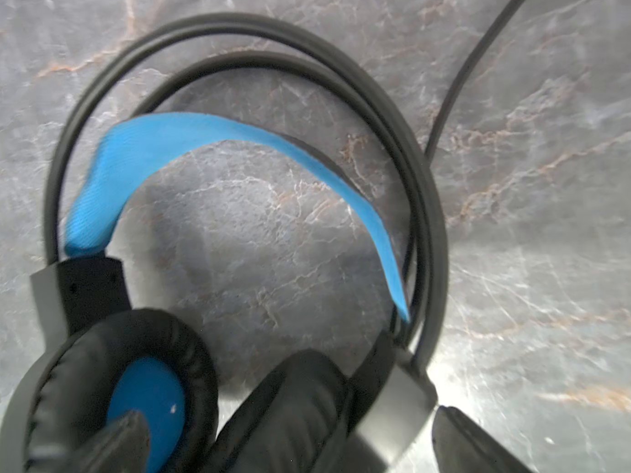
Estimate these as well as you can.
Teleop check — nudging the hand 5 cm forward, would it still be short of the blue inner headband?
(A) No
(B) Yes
(B) Yes
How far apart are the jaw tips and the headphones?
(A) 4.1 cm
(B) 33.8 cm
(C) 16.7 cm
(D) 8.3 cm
(D) 8.3 cm
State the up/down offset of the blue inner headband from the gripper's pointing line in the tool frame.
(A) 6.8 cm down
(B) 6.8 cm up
(B) 6.8 cm up
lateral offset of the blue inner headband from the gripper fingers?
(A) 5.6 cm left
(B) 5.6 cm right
(A) 5.6 cm left
